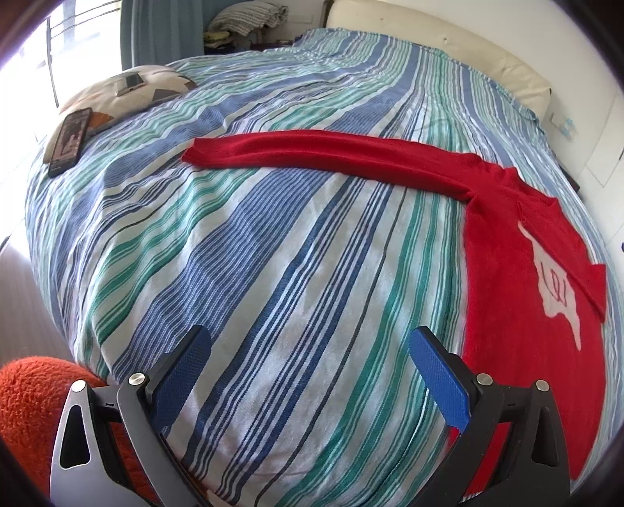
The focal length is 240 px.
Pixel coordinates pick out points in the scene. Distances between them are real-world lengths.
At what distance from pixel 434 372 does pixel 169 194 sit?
0.790 feet

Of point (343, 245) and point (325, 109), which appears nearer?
point (343, 245)

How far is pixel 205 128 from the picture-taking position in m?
0.28

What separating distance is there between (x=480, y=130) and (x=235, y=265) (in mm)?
762

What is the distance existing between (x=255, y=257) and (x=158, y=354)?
9.2 cm

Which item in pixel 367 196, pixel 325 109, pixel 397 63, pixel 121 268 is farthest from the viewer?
pixel 397 63

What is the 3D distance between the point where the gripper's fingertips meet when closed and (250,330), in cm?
3.4

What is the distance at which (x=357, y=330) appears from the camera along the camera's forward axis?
14.1 centimetres

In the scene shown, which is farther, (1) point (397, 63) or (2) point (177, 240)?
(1) point (397, 63)

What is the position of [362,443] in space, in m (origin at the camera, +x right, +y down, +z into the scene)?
(0.030, 0.102, 0.103)

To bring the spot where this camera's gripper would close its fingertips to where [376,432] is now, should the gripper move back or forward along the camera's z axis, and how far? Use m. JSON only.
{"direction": "back", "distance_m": 0.024}

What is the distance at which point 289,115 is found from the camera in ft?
1.00

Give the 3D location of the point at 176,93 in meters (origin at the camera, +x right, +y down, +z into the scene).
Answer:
(-0.274, -0.347, 0.356)

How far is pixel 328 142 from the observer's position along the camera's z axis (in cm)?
25.3

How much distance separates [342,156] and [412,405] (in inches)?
8.89

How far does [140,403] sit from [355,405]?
0.355 ft

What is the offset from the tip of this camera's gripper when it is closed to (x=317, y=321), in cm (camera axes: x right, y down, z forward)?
(0.6, 0.2, 1.1)

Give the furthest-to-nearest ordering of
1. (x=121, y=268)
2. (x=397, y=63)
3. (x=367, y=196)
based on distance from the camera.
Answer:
(x=397, y=63)
(x=367, y=196)
(x=121, y=268)

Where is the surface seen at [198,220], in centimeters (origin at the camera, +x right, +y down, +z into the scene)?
(-8.7, -3.1, 17.4)

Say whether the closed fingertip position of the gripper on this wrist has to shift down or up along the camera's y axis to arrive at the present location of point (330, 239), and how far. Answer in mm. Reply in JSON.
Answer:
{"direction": "up", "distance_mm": 50}

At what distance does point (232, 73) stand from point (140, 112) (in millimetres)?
299

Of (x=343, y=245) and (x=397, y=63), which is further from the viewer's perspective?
(x=397, y=63)

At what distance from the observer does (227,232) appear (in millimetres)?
172

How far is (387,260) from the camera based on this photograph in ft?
0.57

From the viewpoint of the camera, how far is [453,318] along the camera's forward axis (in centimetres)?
15.1

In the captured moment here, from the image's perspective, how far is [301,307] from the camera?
145 mm

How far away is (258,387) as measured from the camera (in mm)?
117
